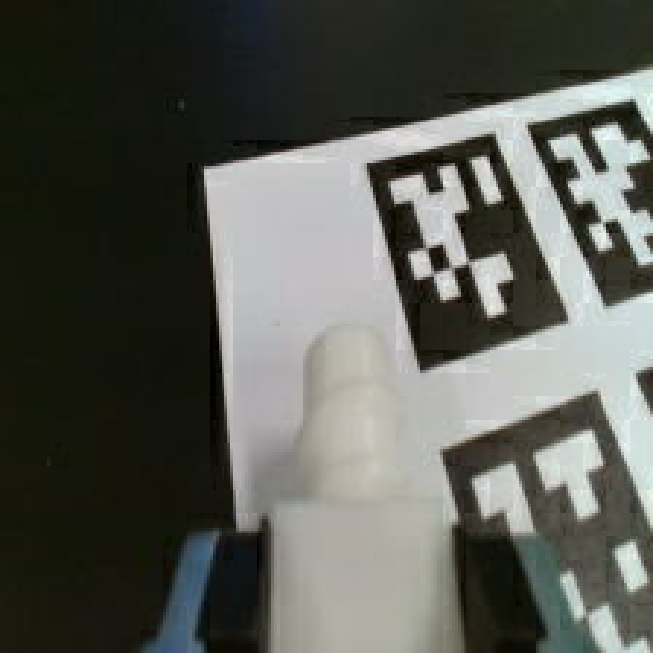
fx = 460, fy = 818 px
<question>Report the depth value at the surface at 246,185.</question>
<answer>Roughly 148 mm.</answer>
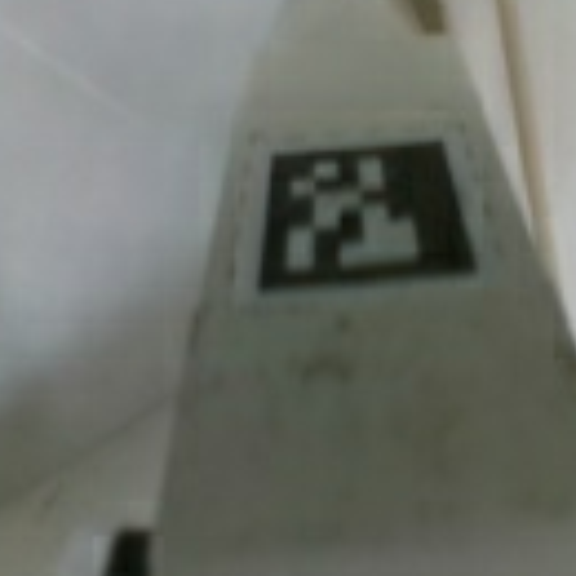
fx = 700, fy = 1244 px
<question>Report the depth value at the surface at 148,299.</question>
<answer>Roughly 142 mm.</answer>
